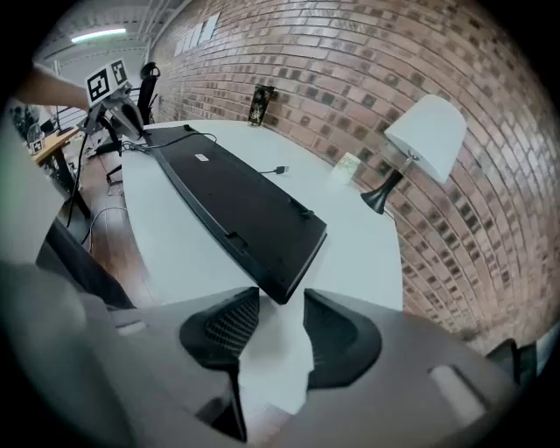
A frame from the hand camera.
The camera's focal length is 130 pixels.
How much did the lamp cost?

The photo can't show that.

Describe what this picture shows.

A gripper reaches toward a black keyboard lying face down on a white table, with a lamp beside it and a brick wall behind.

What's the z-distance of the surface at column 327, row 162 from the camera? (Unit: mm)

510

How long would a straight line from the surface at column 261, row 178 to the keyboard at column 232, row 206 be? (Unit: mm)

81

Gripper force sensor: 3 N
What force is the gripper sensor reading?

3 N

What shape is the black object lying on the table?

A long, flat rectangle.

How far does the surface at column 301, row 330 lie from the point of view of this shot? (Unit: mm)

100

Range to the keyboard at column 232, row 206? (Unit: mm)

142

